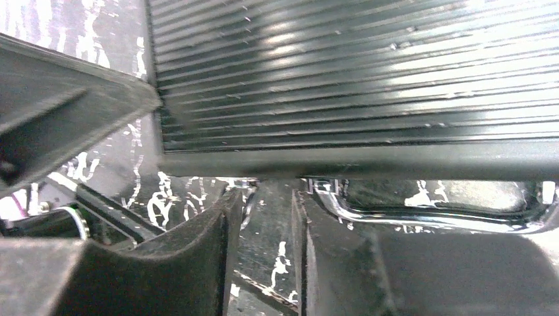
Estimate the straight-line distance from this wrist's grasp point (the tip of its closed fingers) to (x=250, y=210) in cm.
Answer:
7.8

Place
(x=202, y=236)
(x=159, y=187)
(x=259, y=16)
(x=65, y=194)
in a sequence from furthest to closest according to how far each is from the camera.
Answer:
(x=65, y=194) → (x=159, y=187) → (x=259, y=16) → (x=202, y=236)

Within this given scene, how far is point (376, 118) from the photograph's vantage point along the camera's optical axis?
0.112 m

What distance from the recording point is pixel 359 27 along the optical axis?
0.109m

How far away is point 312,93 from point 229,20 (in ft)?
0.184

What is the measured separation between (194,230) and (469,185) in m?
0.144

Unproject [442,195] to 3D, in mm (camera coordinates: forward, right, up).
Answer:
(159, 91, -20)

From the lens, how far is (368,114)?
0.113 metres

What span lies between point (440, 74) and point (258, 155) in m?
0.082

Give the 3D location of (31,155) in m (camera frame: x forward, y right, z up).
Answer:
(0.124, -0.109, 0.002)

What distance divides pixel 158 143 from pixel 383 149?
12.5cm

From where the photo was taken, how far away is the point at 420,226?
0.165m

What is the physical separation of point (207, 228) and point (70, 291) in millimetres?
60

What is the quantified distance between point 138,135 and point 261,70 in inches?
7.48

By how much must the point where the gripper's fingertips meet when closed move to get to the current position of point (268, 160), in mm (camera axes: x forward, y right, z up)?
(-14, 2, 18)

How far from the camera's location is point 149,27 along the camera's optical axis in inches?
6.28

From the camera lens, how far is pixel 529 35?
0.087m

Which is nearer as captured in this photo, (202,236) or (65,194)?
(202,236)

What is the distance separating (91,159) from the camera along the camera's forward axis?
0.315 metres

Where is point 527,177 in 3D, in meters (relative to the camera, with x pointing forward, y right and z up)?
(0.094, 0.082, -0.005)

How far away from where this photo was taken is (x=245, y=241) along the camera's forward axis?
230 mm

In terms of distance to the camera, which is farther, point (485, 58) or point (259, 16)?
point (259, 16)

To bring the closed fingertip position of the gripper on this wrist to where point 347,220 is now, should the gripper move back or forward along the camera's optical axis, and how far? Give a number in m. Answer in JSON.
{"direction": "forward", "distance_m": 0.036}

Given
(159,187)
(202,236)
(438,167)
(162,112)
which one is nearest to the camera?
(202,236)

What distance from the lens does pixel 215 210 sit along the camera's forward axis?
0.354 ft

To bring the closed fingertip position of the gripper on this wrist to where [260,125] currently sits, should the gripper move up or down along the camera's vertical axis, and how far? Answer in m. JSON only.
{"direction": "up", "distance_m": 0.035}

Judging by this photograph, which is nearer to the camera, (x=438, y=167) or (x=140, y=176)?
(x=438, y=167)
